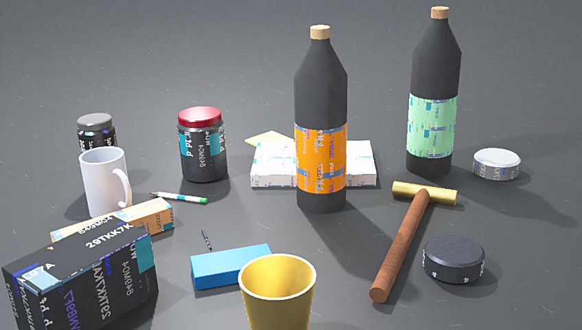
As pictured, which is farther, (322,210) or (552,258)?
(322,210)

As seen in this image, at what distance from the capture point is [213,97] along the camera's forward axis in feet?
5.30

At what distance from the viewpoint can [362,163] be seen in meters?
1.14

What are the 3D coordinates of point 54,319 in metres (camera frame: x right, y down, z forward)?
(-0.281, 0.183, 0.703)

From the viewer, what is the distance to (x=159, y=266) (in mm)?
888

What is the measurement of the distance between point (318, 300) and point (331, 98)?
1.044 ft

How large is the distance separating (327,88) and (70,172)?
59.4 centimetres

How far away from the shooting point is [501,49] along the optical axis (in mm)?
2013

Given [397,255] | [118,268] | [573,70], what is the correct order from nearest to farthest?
[118,268]
[397,255]
[573,70]

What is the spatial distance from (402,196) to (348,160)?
146 millimetres

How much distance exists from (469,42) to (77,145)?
1.41 meters

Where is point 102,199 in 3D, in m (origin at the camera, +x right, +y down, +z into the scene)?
(-0.319, 0.059, 1.001)

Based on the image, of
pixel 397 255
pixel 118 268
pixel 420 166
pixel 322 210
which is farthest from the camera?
pixel 420 166

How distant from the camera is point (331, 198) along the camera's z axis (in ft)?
3.31

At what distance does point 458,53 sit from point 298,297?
600 mm

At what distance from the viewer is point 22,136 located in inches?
54.81

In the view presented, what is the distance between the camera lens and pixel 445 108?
42.53 inches

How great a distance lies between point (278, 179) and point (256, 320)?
45.9cm

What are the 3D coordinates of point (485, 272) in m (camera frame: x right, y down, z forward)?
(0.280, 0.155, 0.850)

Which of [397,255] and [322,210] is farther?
[322,210]

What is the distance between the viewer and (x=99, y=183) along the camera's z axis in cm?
98.8

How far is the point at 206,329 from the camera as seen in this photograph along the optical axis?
0.76m

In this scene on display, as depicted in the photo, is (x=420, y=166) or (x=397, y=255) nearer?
(x=397, y=255)
